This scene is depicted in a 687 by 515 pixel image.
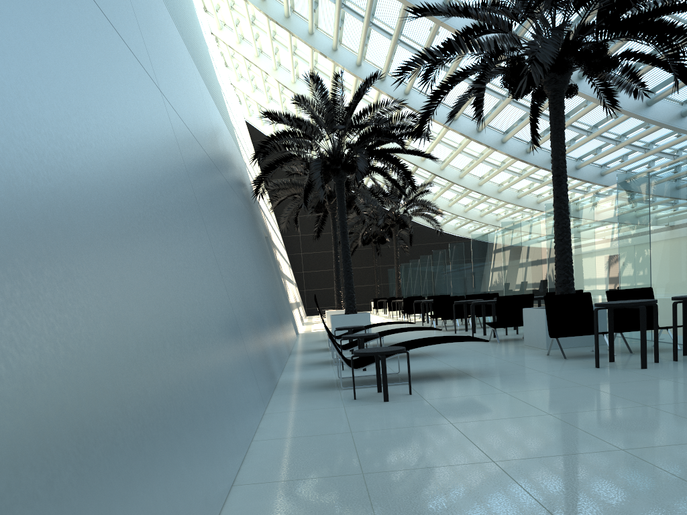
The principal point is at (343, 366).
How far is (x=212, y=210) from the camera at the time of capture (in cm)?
675

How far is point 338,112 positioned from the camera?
1417 centimetres

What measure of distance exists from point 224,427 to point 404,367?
4.98 m

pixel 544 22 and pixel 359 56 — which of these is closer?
pixel 544 22

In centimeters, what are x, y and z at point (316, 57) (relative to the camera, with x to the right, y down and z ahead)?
(-106, -1204, 2279)

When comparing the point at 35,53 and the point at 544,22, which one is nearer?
the point at 35,53

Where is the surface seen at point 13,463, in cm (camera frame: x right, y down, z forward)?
(-80, 23, 142)

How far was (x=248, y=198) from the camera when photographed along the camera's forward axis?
14.7 metres

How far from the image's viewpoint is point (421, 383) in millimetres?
6974

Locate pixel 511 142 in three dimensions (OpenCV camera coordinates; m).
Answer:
(5.98, -7.97, 20.82)

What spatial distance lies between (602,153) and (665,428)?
17.8 m

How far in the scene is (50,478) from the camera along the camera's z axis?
1.56m

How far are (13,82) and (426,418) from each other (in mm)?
3788

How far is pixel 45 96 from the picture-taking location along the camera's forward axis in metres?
2.44

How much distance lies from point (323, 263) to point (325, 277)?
0.95 meters

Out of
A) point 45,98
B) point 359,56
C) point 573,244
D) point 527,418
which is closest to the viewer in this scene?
point 45,98

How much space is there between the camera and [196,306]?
4186 mm

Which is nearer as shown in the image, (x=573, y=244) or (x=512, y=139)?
(x=573, y=244)

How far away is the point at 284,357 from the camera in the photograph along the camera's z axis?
10.5 m

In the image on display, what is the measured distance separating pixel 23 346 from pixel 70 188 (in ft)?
3.38

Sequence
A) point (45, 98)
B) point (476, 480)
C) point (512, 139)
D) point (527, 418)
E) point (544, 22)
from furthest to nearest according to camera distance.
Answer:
point (512, 139) > point (544, 22) > point (527, 418) > point (476, 480) > point (45, 98)

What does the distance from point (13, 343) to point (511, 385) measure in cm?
544

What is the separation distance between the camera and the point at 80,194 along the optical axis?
8.16 ft
